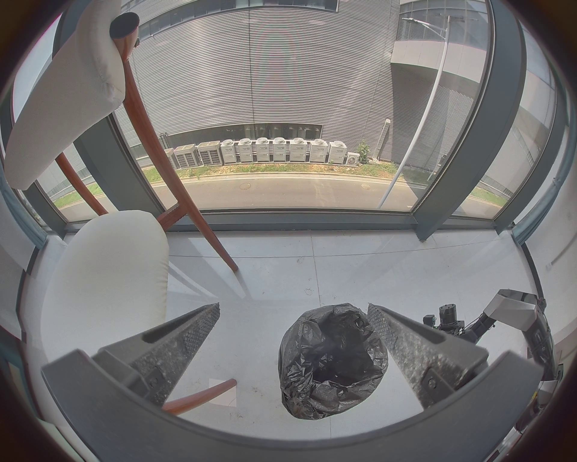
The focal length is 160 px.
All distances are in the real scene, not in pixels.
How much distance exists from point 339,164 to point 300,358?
60.2cm

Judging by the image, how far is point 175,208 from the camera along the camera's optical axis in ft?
0.870

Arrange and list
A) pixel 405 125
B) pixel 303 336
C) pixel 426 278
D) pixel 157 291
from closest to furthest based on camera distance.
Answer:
pixel 157 291 → pixel 303 336 → pixel 405 125 → pixel 426 278

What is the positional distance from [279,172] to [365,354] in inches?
24.04

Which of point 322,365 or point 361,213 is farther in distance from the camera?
point 361,213

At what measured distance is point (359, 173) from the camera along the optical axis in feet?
1.880

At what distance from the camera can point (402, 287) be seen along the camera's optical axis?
57.1 centimetres

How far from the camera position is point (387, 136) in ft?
1.440

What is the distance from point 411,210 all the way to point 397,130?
52.9 cm

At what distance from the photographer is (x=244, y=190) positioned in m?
0.626

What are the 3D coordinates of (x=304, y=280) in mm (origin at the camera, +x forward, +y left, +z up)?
(588, -63, -188)

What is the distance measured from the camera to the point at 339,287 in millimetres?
575

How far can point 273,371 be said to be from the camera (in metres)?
0.400

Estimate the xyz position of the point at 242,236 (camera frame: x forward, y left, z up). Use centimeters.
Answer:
(69.0, 20.4, -2.1)

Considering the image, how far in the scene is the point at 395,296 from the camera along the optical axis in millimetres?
551

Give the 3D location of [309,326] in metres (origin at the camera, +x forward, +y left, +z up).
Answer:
(0.283, -0.043, -0.191)

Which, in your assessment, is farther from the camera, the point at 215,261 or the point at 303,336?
the point at 215,261

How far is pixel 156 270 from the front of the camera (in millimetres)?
172

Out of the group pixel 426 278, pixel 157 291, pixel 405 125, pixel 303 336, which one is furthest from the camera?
pixel 426 278

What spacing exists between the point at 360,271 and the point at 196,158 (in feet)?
2.571

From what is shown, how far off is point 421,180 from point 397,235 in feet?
1.012

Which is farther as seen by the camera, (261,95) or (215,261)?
(215,261)

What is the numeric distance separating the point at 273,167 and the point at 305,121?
0.645ft
